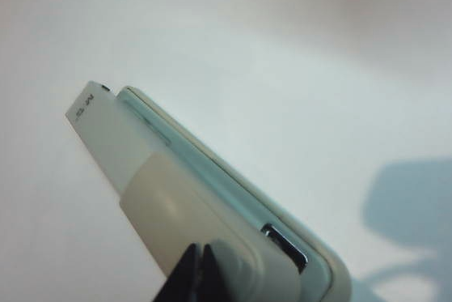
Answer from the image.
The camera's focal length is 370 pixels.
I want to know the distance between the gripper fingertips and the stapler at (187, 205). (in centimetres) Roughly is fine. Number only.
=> 2
